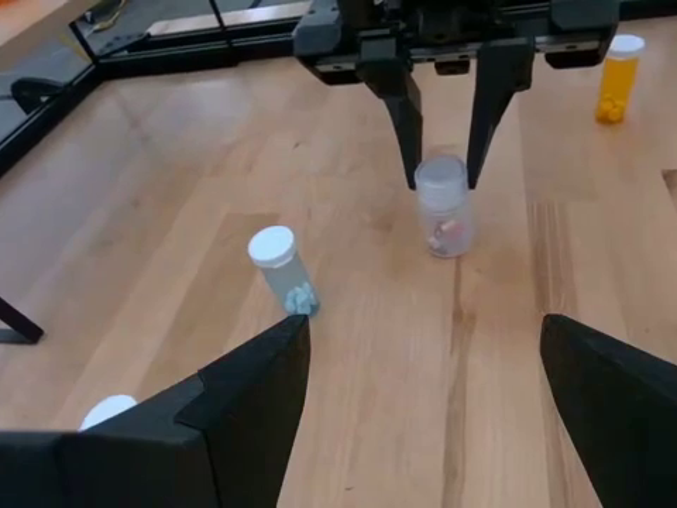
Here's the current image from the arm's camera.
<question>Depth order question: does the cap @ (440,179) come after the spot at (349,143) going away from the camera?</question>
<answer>No</answer>
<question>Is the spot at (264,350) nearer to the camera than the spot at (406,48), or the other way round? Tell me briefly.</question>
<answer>Closer: the spot at (264,350)</answer>
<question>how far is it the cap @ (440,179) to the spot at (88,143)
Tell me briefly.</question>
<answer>Roughly 0.441 m.</answer>
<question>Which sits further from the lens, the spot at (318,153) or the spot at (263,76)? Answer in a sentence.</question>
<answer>That's the spot at (263,76).</answer>
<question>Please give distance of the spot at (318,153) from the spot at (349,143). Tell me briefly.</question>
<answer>Around 0.029 m, point to point.</answer>
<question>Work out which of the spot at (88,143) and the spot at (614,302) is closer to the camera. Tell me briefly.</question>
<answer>Should be the spot at (614,302).</answer>
